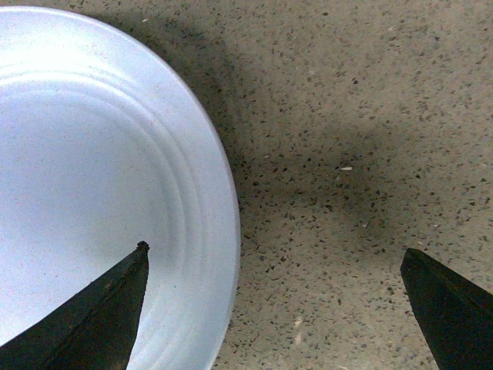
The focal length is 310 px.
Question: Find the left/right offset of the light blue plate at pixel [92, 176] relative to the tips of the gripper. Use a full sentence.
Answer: For the fingers to line up with the light blue plate at pixel [92, 176], the hand should shift 86 millimetres left.

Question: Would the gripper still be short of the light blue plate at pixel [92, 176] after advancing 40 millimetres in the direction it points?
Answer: Yes

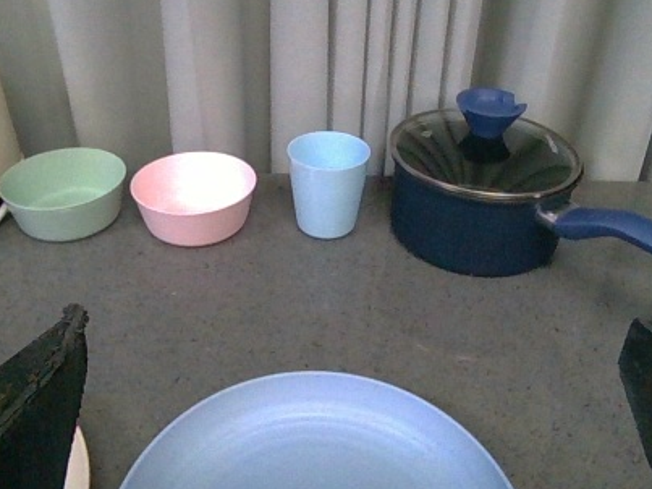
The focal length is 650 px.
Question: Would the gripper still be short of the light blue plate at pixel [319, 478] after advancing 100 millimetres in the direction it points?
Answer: Yes

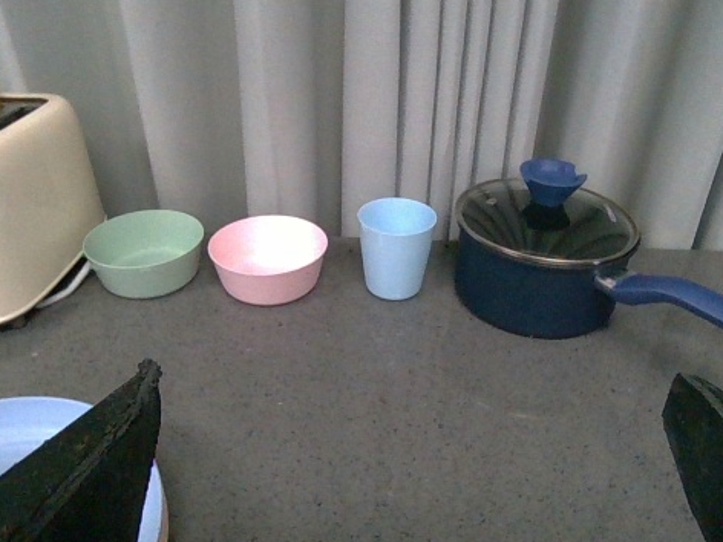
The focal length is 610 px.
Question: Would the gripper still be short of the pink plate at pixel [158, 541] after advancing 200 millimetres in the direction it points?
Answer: No

